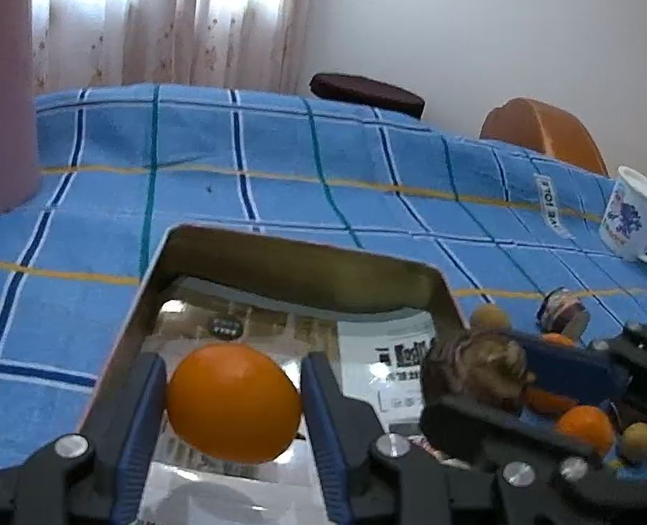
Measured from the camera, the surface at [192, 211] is 32 centimeters away.
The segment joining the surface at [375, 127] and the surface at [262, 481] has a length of 38 centimeters.
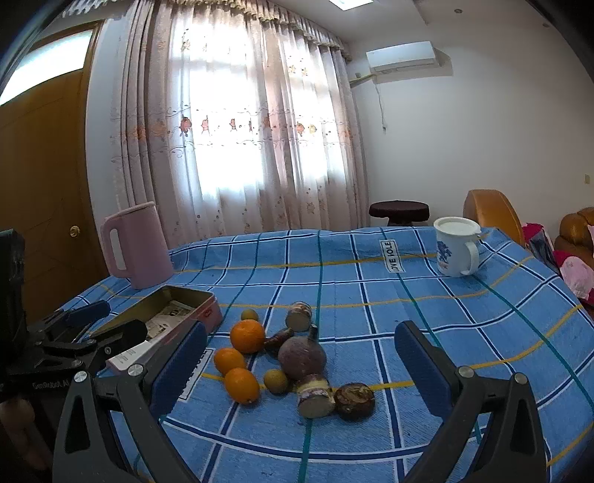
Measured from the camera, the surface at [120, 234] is 46 centimeters away.
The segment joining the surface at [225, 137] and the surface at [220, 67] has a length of 56 centimeters.
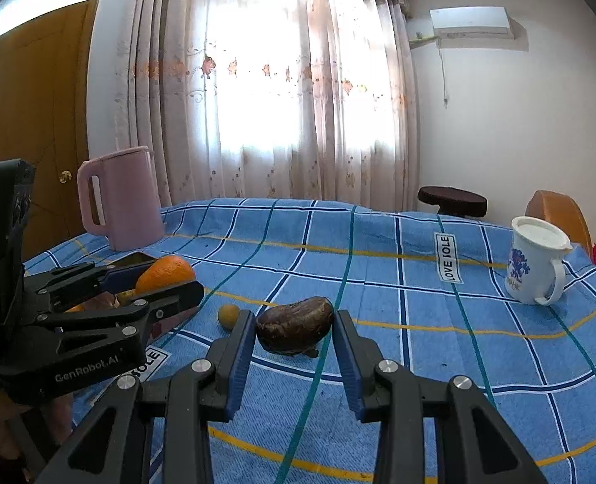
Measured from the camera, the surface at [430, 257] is 36 centimeters away.
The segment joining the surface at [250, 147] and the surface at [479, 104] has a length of 207 centimeters.
